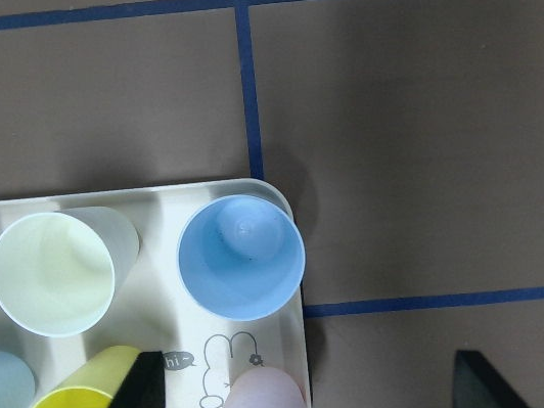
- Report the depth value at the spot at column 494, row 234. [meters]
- Approximately 0.363 m
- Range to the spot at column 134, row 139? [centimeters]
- Approximately 35.8 cm
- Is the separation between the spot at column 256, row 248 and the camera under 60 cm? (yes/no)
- Yes
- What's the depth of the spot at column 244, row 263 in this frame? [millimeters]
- Approximately 363 mm
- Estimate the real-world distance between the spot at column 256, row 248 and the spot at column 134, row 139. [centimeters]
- Approximately 12.4 cm
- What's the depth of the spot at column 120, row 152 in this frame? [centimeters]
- Approximately 36.0 cm
